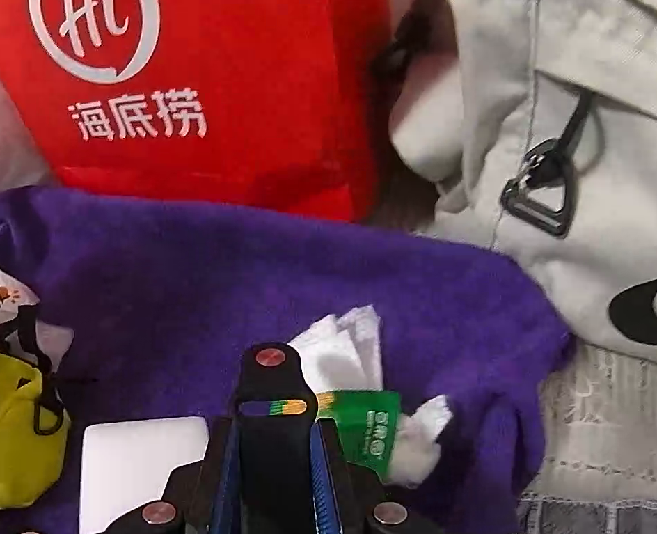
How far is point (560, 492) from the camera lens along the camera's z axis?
0.484 ft

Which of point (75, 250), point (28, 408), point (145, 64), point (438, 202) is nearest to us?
point (28, 408)

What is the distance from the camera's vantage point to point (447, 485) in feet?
0.45

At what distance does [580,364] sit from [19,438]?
27.5cm

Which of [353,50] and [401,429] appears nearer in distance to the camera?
[401,429]

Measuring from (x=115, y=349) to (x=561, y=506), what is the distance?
23.3 cm

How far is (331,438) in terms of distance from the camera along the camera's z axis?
101mm

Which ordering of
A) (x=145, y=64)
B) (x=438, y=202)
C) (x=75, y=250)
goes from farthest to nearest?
(x=75, y=250)
(x=438, y=202)
(x=145, y=64)

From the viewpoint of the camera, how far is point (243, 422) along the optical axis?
0.11m

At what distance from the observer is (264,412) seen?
11.3cm

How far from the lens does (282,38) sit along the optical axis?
0.16m

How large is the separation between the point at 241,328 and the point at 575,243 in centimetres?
16.3

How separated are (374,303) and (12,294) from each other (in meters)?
0.23

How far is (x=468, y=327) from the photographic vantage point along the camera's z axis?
0.17 m

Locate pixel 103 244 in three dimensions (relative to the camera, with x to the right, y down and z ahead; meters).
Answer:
(-0.144, -0.018, 0.249)

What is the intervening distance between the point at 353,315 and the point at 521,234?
0.09 m

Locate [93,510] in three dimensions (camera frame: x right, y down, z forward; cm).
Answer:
(-8.0, 8.3, 11.4)

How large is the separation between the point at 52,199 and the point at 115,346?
0.13m

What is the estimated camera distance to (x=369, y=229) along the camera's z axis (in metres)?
0.21

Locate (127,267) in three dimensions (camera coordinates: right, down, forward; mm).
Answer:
(-122, -2, 242)

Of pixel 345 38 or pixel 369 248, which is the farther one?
pixel 369 248

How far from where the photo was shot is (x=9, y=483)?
0.436ft
